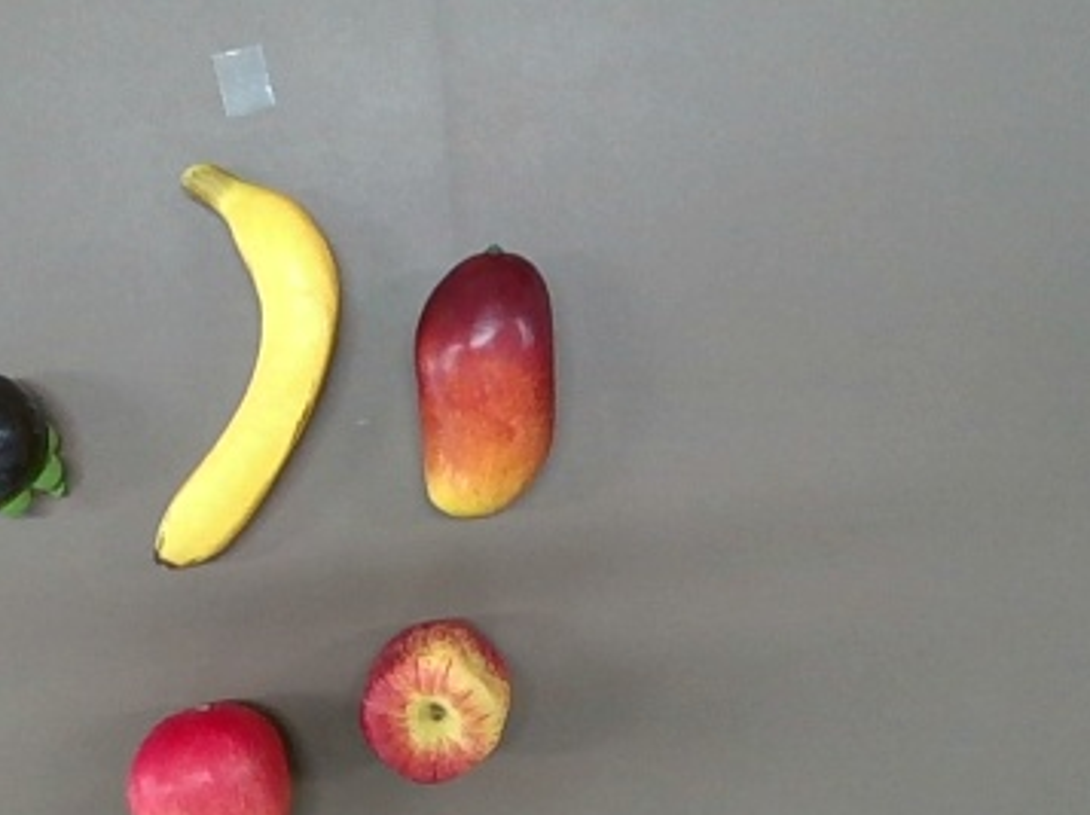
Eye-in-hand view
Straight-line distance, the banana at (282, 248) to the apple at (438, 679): 20.7 cm.
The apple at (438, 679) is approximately 6.7 cm in width.
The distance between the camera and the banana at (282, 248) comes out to 53.5 cm.
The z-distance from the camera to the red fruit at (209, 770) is 54.1 cm.
